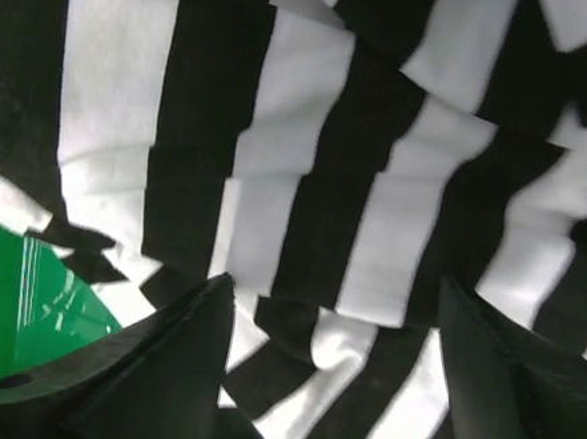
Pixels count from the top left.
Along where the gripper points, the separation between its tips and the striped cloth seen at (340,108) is 1.6cm.
